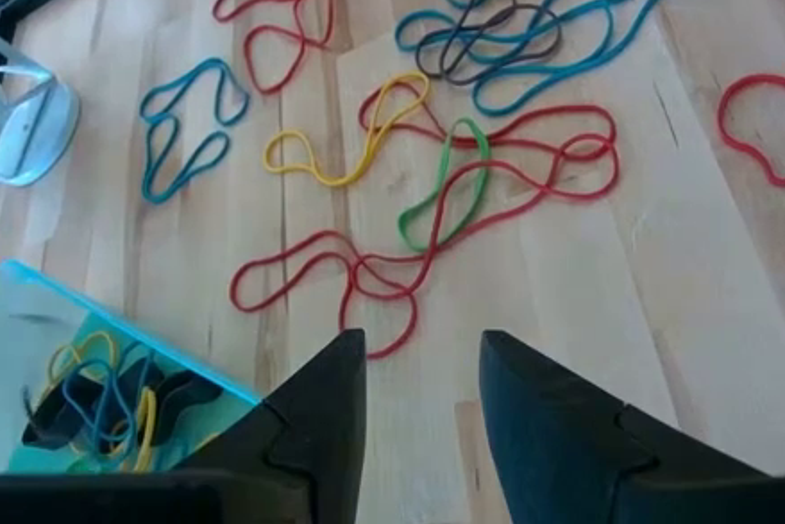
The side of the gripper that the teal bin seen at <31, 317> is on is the left.
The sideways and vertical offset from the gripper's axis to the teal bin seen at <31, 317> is 23.7 cm left and 11.5 cm down.
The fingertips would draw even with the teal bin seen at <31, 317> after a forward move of 24.7 cm.
